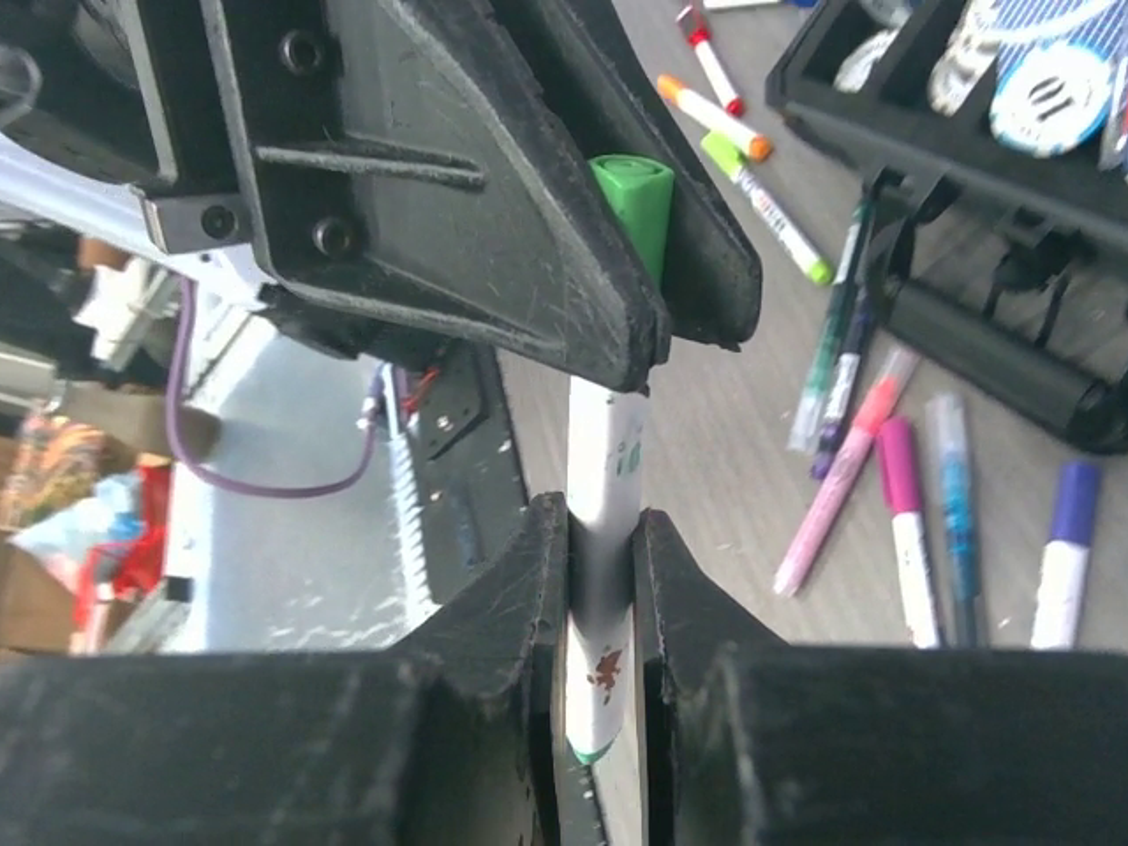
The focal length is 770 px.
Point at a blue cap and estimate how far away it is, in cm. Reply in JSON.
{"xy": [1077, 492], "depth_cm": 26.5}
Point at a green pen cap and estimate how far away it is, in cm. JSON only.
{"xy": [637, 180], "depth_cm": 10.9}
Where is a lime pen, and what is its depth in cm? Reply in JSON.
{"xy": [719, 148], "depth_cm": 44.4}
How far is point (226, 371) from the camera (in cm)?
95.8
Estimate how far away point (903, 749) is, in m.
0.031
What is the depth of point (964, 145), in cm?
28.6
